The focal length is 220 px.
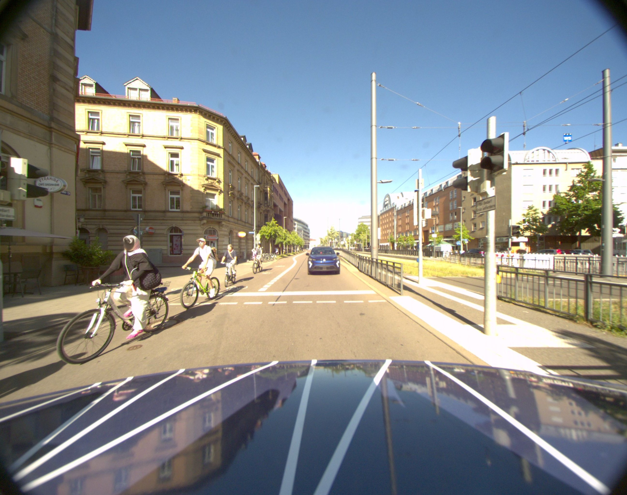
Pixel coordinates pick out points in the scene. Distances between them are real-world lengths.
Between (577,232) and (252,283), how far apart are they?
5511 centimetres

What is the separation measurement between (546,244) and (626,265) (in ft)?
124

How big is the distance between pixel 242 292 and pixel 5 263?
25.8ft

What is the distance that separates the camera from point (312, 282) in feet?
33.8

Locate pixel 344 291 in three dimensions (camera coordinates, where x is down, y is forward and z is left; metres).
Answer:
(1.52, 8.02, -1.07)

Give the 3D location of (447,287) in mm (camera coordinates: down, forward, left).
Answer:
(1482, 8653, -5207)

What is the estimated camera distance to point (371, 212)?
10.5m

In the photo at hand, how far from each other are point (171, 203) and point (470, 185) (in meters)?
25.6

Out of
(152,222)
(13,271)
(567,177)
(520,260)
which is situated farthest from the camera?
(567,177)

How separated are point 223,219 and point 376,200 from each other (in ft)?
60.1

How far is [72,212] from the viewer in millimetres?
9363

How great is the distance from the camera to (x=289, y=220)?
260 feet

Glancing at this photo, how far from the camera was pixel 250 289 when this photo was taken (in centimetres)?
895

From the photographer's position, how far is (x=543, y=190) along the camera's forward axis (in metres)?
39.1

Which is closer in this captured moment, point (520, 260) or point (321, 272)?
point (321, 272)

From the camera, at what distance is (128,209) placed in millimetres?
21619

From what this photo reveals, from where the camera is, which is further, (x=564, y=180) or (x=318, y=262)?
(x=564, y=180)

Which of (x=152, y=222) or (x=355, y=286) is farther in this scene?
(x=152, y=222)

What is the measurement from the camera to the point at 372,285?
8.97 m

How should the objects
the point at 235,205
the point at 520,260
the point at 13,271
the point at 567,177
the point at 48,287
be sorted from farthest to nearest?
1. the point at 567,177
2. the point at 235,205
3. the point at 520,260
4. the point at 48,287
5. the point at 13,271

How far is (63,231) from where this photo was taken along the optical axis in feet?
29.7

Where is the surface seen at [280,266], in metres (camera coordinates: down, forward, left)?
(1.48, 19.93, 3.11)

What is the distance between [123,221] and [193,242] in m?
6.63
